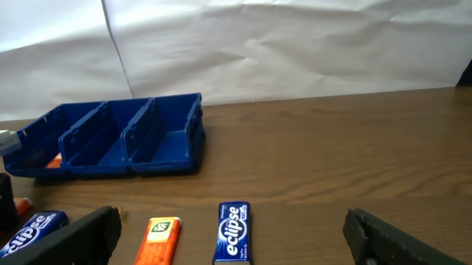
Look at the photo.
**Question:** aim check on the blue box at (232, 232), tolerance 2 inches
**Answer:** no

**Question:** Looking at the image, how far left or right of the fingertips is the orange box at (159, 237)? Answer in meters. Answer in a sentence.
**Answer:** The sideways correction needed to align the end effector with the orange box at (159, 237) is 0.088 meters left.

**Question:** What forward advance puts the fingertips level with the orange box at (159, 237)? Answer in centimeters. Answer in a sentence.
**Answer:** Depth-wise, along the approach, the orange box at (159, 237) lies in front of the fingers by 11.1 centimeters.

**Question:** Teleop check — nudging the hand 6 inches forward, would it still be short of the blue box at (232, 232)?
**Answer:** no

